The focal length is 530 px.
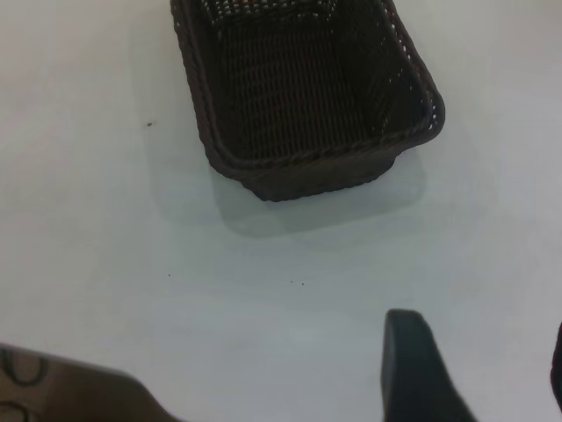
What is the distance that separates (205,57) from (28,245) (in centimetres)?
22.9

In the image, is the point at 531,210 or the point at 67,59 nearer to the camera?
the point at 531,210

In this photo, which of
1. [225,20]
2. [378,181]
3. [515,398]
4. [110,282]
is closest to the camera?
[515,398]

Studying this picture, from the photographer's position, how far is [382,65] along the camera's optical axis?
0.48 meters

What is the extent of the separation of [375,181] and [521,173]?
0.14 metres

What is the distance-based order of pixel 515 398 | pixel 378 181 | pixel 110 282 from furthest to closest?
pixel 378 181, pixel 110 282, pixel 515 398

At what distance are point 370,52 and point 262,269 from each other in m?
0.23

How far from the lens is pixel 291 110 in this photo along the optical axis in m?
0.54

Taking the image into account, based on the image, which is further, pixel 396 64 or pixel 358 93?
pixel 358 93

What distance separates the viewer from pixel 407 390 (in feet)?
0.30

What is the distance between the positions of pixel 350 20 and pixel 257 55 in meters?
0.10

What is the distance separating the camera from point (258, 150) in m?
0.52

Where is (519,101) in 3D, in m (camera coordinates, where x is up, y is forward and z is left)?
(0.119, 0.562, -0.253)

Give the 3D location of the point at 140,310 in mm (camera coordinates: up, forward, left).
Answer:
(-79, 445, 112)

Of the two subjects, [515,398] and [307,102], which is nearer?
[515,398]

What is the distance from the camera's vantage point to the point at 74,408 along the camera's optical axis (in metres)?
0.41

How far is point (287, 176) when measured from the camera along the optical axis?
41.5cm

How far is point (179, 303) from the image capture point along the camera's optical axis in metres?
0.45

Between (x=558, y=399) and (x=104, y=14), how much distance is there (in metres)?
0.60

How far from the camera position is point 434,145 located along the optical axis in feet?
1.75

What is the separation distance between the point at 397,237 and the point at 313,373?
14.4 cm

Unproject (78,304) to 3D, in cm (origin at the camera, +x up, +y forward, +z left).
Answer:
(-7.4, 44.8, 16.5)

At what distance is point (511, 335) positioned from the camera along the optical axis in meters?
0.44
